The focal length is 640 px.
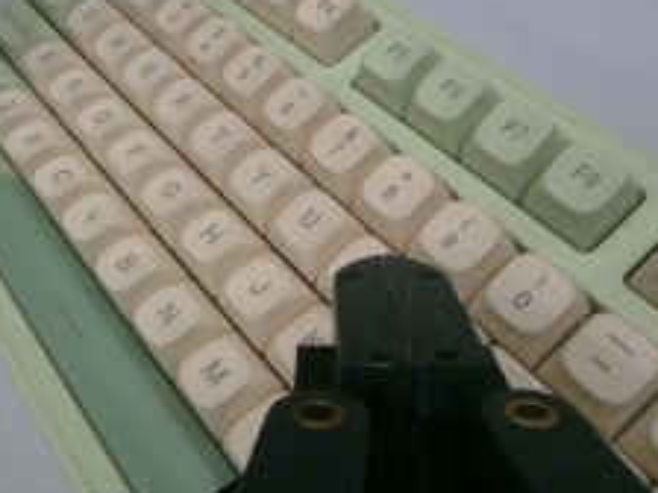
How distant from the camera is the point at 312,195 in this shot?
150 mm

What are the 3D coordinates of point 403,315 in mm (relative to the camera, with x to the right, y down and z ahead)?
(10, 9, 87)

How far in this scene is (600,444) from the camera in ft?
0.203

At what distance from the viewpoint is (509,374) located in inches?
4.76

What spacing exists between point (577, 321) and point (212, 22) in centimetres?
13.0

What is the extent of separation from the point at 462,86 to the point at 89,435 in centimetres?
11.5

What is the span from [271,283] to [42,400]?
5.9 centimetres

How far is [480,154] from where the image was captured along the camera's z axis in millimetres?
145

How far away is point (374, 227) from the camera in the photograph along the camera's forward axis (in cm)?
14.6

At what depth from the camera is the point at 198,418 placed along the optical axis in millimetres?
132

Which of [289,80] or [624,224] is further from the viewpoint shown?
[289,80]

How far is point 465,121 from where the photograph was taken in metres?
0.149

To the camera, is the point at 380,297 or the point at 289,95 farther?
the point at 289,95

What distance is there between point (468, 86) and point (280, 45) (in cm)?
6.2

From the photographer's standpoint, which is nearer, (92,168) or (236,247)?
(236,247)

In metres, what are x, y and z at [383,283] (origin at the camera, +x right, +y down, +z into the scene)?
(0.008, 0.006, 0.097)

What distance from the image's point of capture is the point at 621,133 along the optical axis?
0.184 metres

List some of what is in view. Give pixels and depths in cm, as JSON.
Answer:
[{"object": "keyboard", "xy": [265, 165], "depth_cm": 15.8}]
